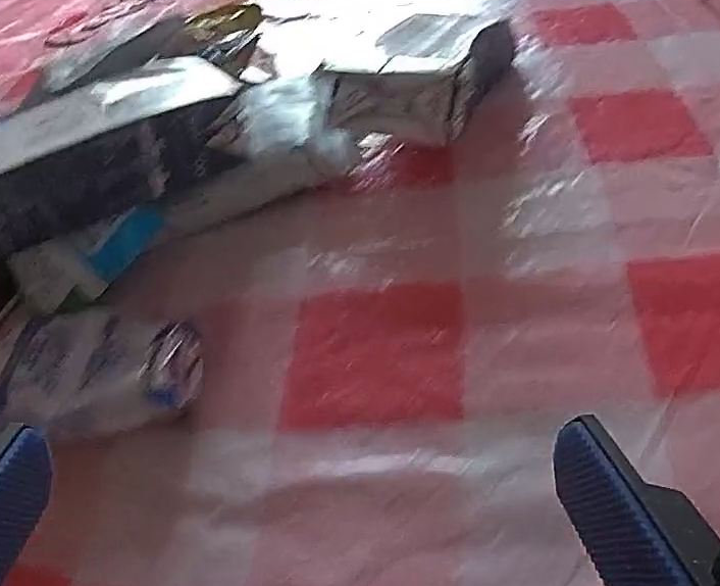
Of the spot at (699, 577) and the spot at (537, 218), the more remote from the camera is the spot at (537, 218).
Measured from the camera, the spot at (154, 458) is 191 mm away.
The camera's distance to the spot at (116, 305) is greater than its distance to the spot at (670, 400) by 83 mm.
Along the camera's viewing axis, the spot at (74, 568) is 167 mm out.
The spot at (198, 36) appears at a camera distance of 331 mm.
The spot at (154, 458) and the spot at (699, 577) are 166 mm apart.
